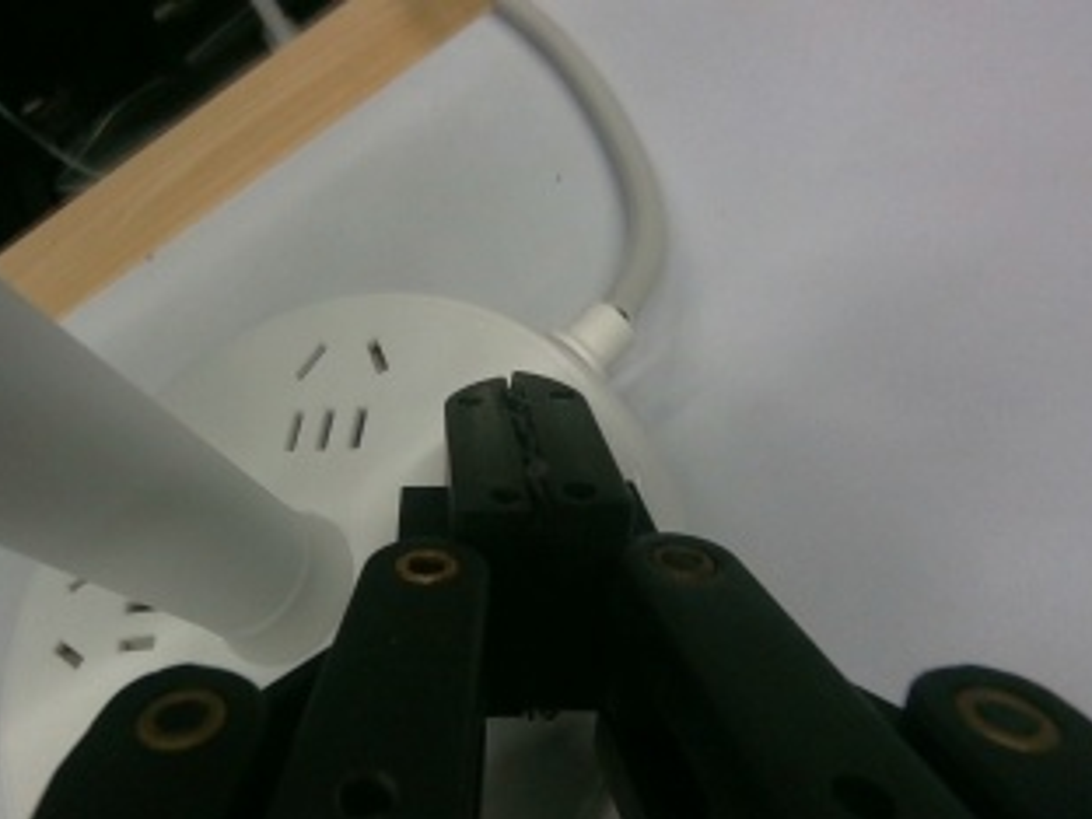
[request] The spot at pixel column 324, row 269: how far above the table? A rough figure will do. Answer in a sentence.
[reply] Its height is 0 millimetres.
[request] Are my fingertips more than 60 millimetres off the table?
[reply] no
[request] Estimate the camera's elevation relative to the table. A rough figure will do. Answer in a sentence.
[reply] The camera is at 132 millimetres.
